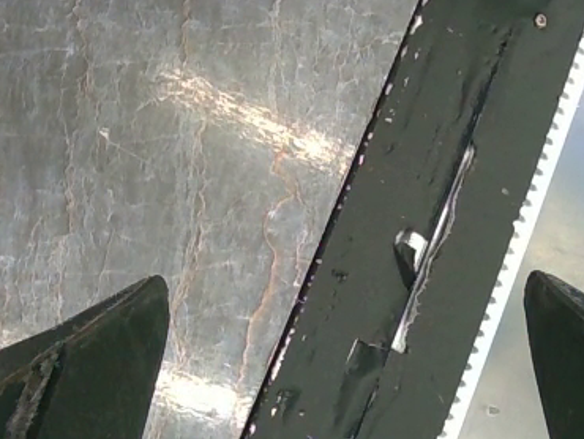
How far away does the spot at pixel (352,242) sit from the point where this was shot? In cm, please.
34.7
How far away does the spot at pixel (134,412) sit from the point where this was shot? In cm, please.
12.9
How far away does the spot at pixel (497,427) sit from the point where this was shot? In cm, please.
38.0
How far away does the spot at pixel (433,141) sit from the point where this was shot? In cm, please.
36.0
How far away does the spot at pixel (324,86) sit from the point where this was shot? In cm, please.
34.0
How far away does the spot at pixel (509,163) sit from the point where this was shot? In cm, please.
37.5
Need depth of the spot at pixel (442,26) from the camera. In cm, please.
35.9
